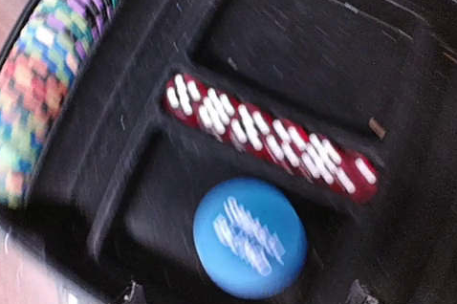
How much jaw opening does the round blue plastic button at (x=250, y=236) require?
0.047m.
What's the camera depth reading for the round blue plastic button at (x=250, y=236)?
0.136m.
